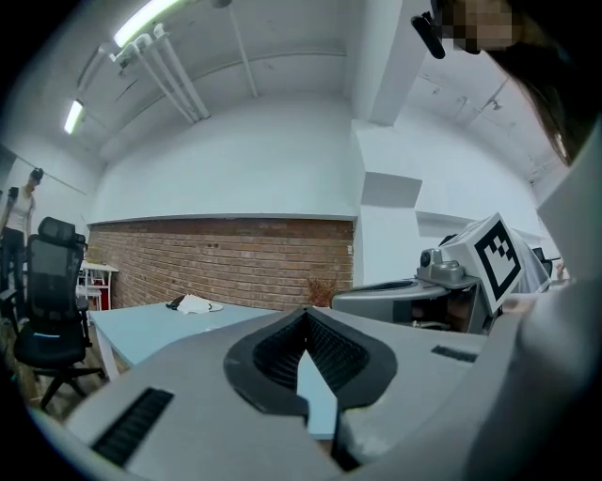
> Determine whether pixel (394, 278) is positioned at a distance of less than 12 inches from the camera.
no
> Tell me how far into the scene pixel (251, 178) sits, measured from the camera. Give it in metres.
~1.014 metres
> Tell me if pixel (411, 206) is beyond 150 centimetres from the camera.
no
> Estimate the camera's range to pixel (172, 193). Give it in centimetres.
~104.5 centimetres
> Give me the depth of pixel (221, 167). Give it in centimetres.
~105.9 centimetres
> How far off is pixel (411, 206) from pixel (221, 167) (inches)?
~59.8 inches
